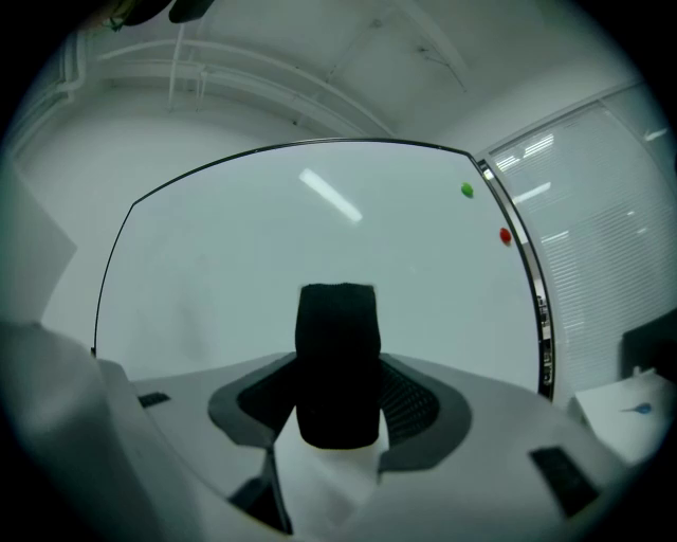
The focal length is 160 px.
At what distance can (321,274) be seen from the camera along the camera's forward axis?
20.2cm

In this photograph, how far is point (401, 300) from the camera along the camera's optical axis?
7.41 inches

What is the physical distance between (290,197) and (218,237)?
5.53 inches

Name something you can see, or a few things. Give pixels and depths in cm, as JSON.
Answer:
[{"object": "whiteboard", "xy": [317, 234], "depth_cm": 22.3}, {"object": "black eraser", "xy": [339, 366], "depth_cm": 8.6}]

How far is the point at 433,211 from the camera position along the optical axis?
0.235 metres

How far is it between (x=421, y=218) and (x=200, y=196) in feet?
1.475

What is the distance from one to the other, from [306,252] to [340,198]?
108 millimetres

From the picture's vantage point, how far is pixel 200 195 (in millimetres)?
271

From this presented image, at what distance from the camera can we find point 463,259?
20.4cm

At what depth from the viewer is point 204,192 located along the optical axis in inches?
10.76

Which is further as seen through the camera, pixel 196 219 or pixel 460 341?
pixel 196 219

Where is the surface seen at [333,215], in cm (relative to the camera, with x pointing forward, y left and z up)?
(23.4, 0.9, 8.5)

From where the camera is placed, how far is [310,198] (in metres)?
0.247

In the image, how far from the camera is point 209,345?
170mm

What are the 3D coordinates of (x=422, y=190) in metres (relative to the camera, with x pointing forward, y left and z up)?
(0.252, -0.149, 0.147)

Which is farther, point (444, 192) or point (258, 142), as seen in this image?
point (258, 142)

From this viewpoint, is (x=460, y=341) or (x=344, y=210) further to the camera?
(x=344, y=210)

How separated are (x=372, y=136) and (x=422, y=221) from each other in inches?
81.10
